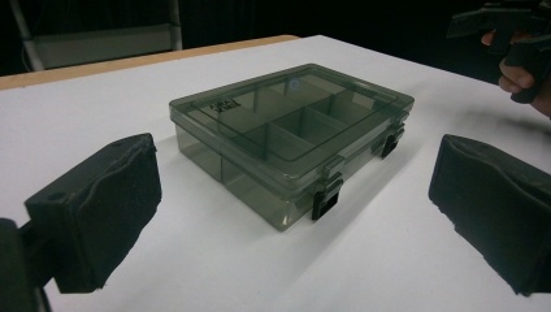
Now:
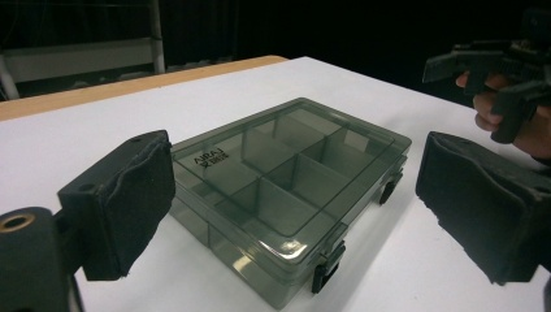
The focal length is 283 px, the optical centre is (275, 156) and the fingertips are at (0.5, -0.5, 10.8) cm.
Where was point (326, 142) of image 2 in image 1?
[333, 99]
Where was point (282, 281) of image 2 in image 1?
[283, 196]
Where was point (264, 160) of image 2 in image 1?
[273, 110]
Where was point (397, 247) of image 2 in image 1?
[394, 192]
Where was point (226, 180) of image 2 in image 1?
[239, 122]
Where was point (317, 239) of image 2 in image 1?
[315, 164]
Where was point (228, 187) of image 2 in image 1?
[240, 128]
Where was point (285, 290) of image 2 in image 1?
[285, 207]
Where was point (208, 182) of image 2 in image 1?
[222, 123]
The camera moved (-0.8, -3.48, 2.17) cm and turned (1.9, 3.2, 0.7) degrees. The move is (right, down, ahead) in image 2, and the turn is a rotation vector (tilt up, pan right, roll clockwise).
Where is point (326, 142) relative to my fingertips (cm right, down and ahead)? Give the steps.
Match in image 1: (333, 99)
Lens distortion: small
Without the rotation = (333, 99) rotated by (-1.9, -3.2, -0.7) degrees = (316, 109)
Shift in y = 109 - 142 = -33 px
Pixels from centre = 109 - 156 = -47 px
Depth = (focal length * move down - pixels from centre * move ahead) / shift = (283 * (-3.48) - (-47) * 2.17) / (-33) = (-984.84 - (-101.99)) / (-33) = -882.85 / (-33) = 26.8 cm
Right of the camera = (x - centre x) * depth / focal length = (326 - 275) * 26.8 / 283 = 4.8 cm
Down from the camera = (y - centre y) * depth / focal length = (142 - 156) * 26.8 / 283 = -1.3 cm
From the fingertips = (right, down, depth) - fingertips = (4.8, -1.3, 26.8) - (0.5, -0.5, 10.8) = (4.3, -0.8, 16.0) cm
Is that point where the fingertips would close? no
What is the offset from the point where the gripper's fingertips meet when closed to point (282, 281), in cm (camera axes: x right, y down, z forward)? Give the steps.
Match in image 1: (283, 196)
Lens distortion: small
Without the rotation = (283, 196) rotated by (-1.9, -3.2, -0.7) degrees = (268, 206)
Shift in y = 206 - 281 = -75 px
Pixels from centre = 206 - 156 = 50 px
Depth = (focal length * move down - pixels from centre * move ahead) / shift = (283 * (-3.48) - 50 * 2.17) / (-75) = (-984.84 - 108.5) / (-75) = -1093.34 / (-75) = 14.6 cm
Right of the camera = (x - centre x) * depth / focal length = (282 - 275) * 14.6 / 283 = 0.4 cm
Down from the camera = (y - centre y) * depth / focal length = (281 - 156) * 14.6 / 283 = 6.4 cm
From the fingertips = (right, down, depth) - fingertips = (0.4, 6.4, 14.6) - (0.5, -0.5, 10.8) = (-0.1, 6.9, 3.8) cm
Is that point where the fingertips would close? no
